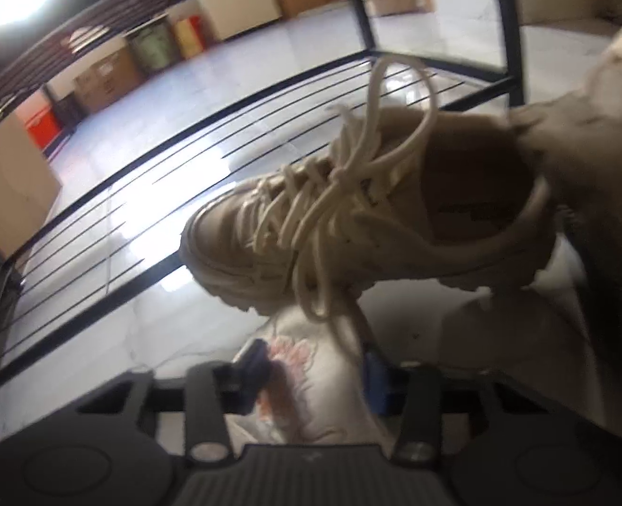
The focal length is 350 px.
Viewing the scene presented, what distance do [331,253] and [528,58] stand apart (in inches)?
25.81

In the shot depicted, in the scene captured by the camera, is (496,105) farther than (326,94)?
No

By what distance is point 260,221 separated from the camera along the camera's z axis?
0.18m

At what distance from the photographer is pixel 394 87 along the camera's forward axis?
1.697 feet

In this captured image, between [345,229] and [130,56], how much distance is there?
270.6 centimetres

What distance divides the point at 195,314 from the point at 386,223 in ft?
0.68

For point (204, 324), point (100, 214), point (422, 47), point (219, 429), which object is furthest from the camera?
point (422, 47)

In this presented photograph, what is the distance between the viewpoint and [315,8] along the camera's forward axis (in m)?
2.01

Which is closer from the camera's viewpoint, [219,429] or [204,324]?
[219,429]

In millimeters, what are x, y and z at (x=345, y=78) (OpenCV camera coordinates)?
(64, -326, 599)

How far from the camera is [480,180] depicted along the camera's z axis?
15.0cm

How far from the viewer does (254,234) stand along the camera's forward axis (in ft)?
0.61

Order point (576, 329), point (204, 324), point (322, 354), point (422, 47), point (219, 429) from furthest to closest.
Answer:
point (422, 47), point (204, 324), point (576, 329), point (322, 354), point (219, 429)

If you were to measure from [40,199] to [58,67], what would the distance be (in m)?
0.53

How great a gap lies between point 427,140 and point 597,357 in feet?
0.55

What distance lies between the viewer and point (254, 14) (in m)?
1.98

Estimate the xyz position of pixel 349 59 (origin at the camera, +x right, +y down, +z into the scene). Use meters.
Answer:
(0.065, -0.328, 0.532)

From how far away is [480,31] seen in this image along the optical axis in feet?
2.34

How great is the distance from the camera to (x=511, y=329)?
0.19 metres

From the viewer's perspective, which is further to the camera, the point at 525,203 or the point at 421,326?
the point at 421,326

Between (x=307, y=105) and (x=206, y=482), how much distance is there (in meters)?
0.58

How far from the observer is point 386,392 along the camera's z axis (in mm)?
91

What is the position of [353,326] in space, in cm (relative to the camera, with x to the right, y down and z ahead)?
(1.8, 3.1, 14.8)
